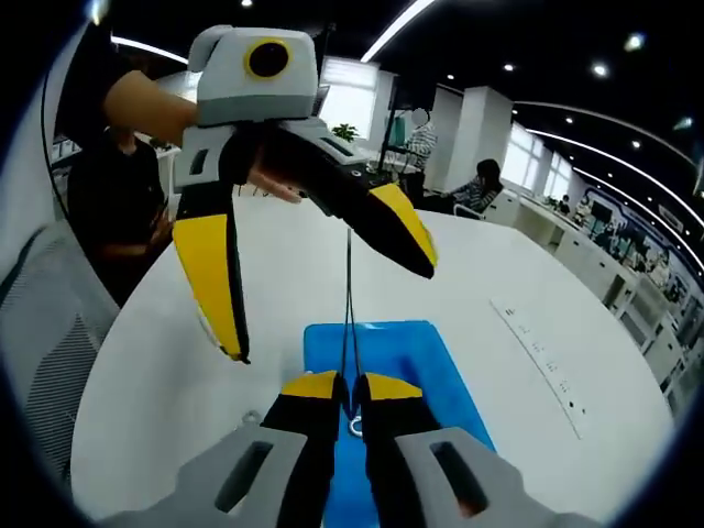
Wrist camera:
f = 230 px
The distance separating the surface at (451, 272) and the surface at (400, 282) is roughly 12cm.
Between the surface at (400, 282) and the surface at (348, 151), the one lying at greater depth is the surface at (400, 282).
The camera sees the surface at (408, 188) at a depth of 227cm.
The distance between the lens and the surface at (476, 160) is 328cm.
The surface at (219, 317) has a depth from the camera of 6cm.
